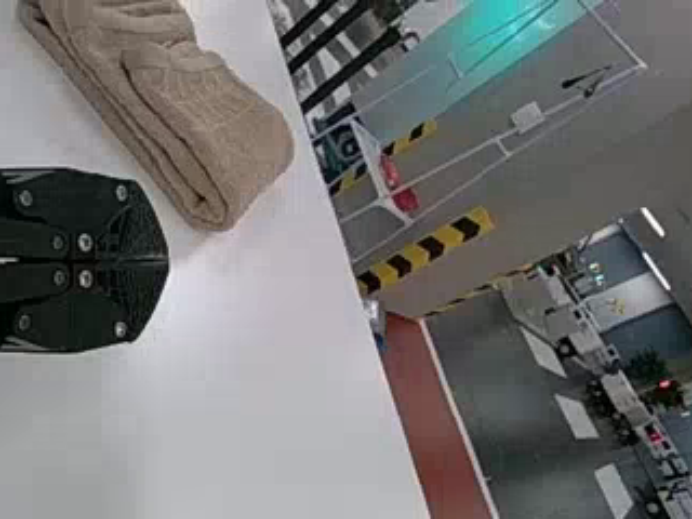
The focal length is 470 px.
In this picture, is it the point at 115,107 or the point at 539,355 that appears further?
the point at 539,355

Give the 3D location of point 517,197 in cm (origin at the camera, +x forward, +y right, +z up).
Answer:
(215.6, 77.5, 27.9)

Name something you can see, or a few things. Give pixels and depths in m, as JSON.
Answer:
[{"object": "towel", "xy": [217, 139], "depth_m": 0.340}]

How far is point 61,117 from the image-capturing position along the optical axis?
305 mm

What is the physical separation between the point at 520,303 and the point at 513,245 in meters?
4.632

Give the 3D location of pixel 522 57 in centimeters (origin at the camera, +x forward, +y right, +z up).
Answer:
(232.0, 85.9, 99.0)

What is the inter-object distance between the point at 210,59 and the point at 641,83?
2.118 meters

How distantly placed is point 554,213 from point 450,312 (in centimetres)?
196.2

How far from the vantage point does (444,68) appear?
2.561 metres

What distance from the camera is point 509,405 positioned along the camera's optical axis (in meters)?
4.145

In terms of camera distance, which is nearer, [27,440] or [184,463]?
[27,440]

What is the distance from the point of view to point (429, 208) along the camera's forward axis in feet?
7.454

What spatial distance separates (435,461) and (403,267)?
1063 mm

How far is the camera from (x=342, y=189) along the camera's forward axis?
8.947 feet

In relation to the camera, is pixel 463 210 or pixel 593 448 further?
pixel 593 448

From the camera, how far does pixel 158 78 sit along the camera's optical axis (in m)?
0.320

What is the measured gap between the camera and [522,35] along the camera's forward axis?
7.744ft

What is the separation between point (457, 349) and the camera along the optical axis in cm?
375.7
